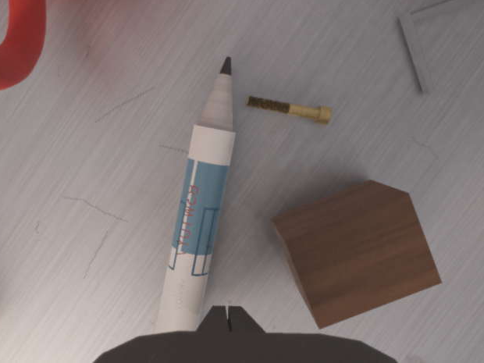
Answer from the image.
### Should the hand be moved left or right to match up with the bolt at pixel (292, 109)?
Right, I think.

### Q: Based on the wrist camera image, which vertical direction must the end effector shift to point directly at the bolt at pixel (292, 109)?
It has to go up to point at the bolt at pixel (292, 109).

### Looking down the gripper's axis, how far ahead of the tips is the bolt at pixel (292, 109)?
Estimated 0.6 cm.

